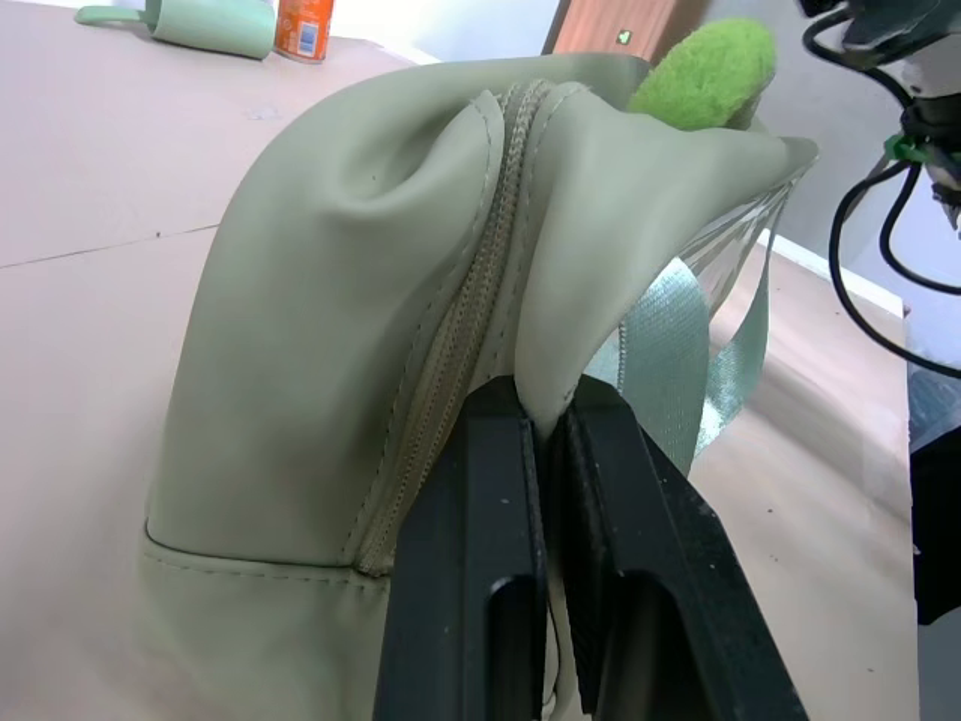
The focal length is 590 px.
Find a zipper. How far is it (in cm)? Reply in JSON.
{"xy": [448, 368], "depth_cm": 9.8}
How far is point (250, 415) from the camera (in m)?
0.093
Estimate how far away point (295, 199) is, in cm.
8.9
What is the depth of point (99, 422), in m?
0.186
